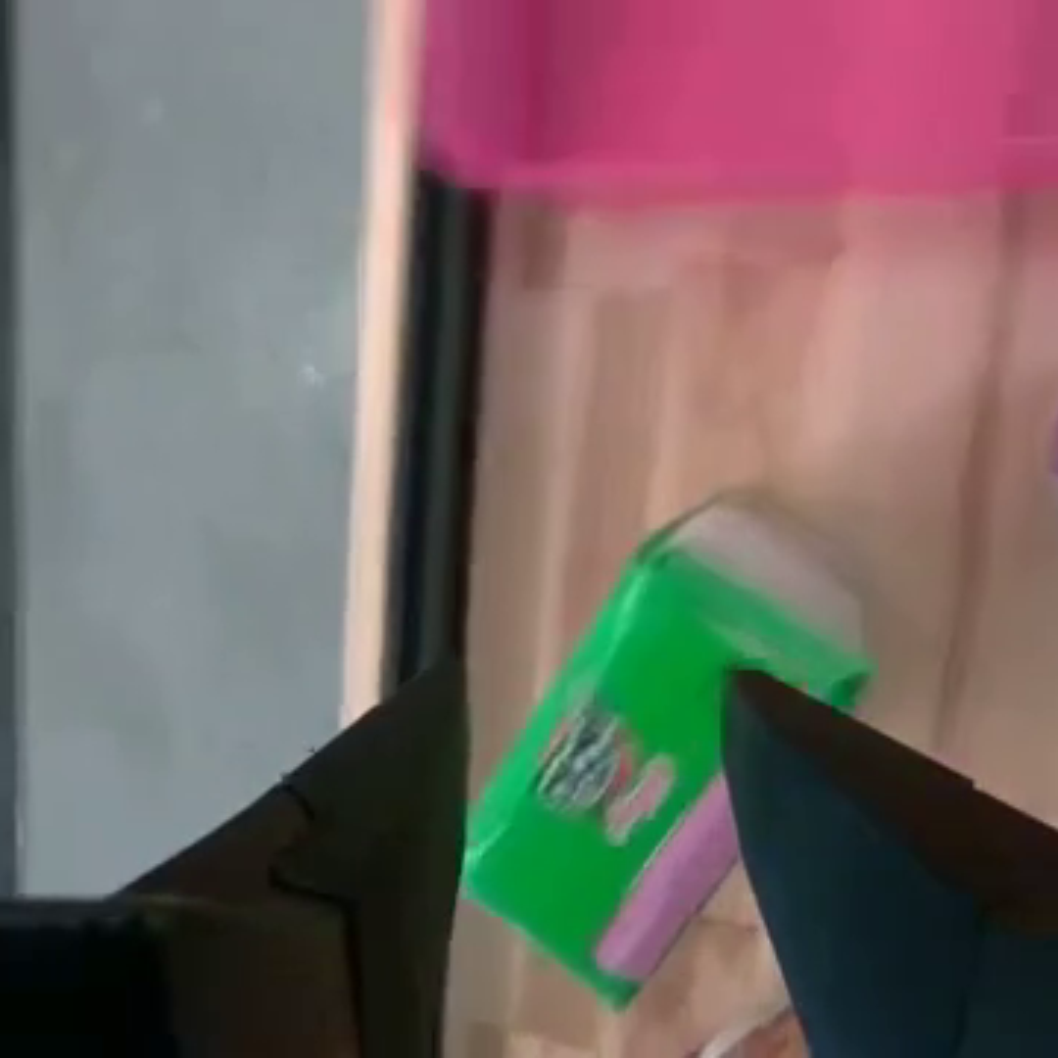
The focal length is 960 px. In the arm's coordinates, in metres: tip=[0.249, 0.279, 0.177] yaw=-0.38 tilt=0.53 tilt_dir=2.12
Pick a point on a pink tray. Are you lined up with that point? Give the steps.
Pink tray: at (636, 101)
Spot straight below the gripper: (690, 653)
Gap right in the image ≈ -0.043 m
Gap up in the image ≈ 0.131 m
Image right, in the arm's axes = (cos(yaw), sin(yaw)) = (cos(-0.38), sin(-0.38)) = (0.929, -0.371)
Image up, in the arm's axes = (-sin(yaw), cos(yaw)) = (0.371, 0.929)
Move = gap right × image right + gap up × image up = -0.043 × (0.929, -0.371) + 0.131 × (0.371, 0.929) = (0.009, 0.138) m
Goal = tip + move = (0.249, 0.279) + (0.009, 0.138) = (0.258, 0.417) m
Length of the move = √(0.009² + 0.138²) = 0.138 m
Lined up (within 0.02 m)? 0.138 ≥ 0.02, so no
